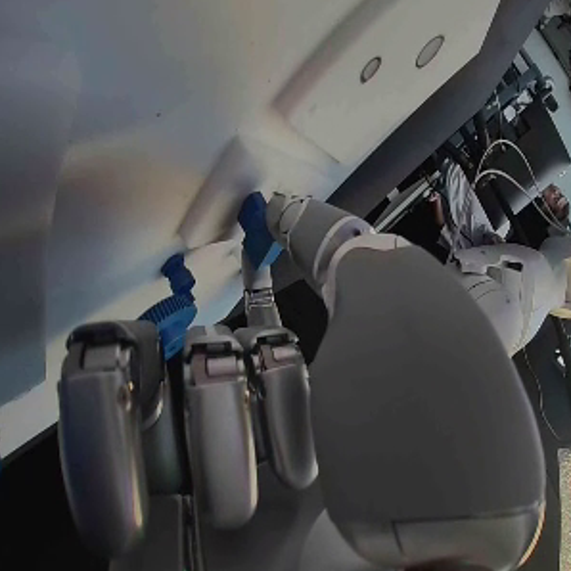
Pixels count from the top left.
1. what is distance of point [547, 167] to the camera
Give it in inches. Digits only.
30.2
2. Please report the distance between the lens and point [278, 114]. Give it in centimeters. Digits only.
10.3
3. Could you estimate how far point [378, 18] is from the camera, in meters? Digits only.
0.073
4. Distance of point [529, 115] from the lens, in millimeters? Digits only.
819
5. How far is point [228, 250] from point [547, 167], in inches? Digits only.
57.5
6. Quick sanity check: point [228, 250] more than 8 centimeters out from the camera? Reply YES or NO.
YES
